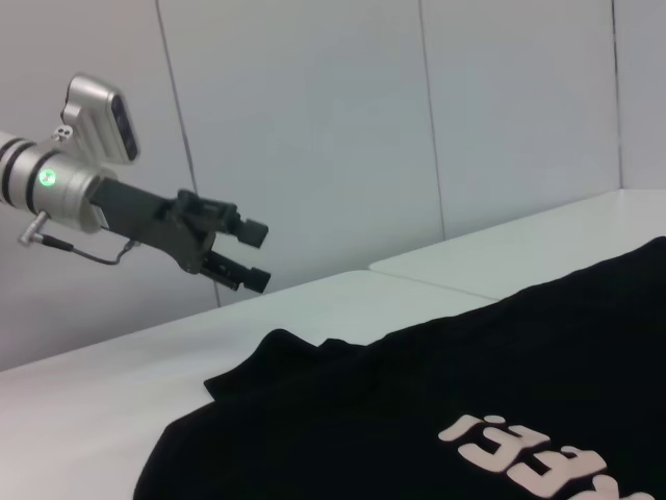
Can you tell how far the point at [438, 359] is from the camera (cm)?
52.9cm
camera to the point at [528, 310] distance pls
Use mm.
625mm
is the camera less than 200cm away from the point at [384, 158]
yes
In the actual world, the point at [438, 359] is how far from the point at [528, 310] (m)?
0.145m
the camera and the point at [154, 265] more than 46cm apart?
yes
